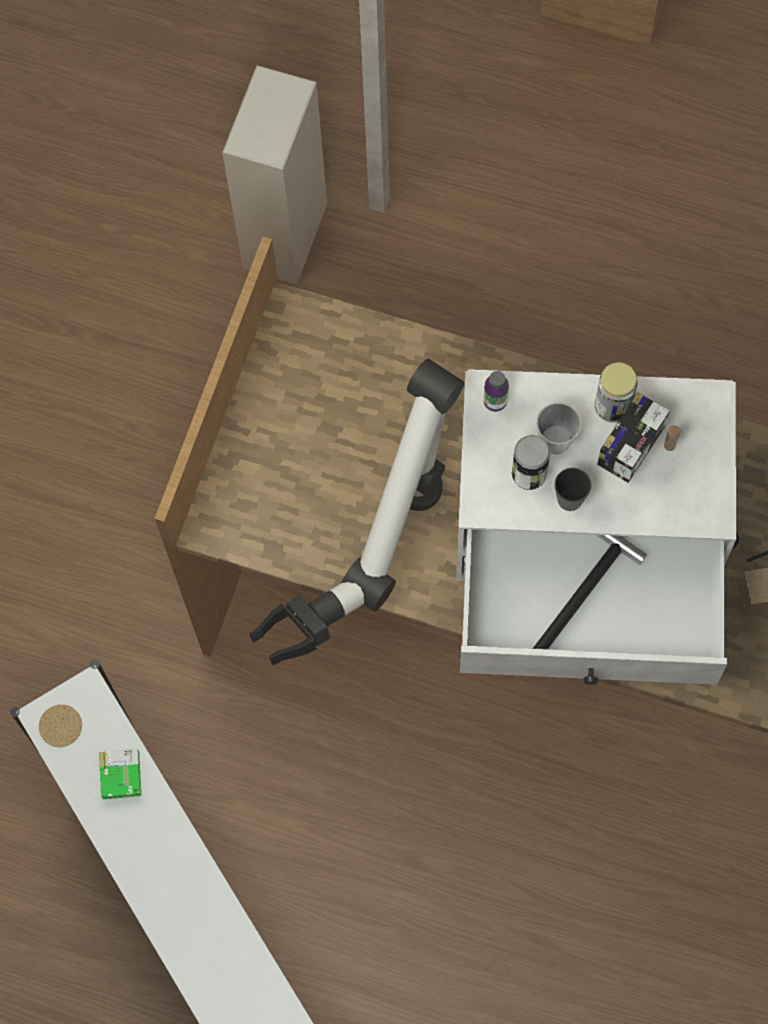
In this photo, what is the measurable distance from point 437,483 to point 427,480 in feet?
0.392

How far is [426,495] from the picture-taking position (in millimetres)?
4361

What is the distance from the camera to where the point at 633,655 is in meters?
3.949

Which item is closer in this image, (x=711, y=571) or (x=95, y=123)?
(x=711, y=571)

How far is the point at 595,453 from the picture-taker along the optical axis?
4.068m

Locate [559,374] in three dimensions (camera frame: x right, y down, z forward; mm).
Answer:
(335, -262, 4122)

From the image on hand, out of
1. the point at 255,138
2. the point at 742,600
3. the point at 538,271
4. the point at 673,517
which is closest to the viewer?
the point at 673,517

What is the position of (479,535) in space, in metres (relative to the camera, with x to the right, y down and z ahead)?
(0.185, 0.046, 4.185)

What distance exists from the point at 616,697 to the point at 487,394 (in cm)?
128.5

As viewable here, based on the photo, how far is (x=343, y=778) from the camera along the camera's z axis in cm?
503.1

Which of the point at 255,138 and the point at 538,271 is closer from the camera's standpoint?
the point at 255,138

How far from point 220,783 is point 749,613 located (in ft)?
4.598

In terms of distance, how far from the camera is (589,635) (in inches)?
162.00

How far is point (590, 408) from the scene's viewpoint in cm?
409.8

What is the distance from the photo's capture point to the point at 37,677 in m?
5.123

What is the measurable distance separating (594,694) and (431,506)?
925 millimetres

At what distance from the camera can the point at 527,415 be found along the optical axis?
4.095m
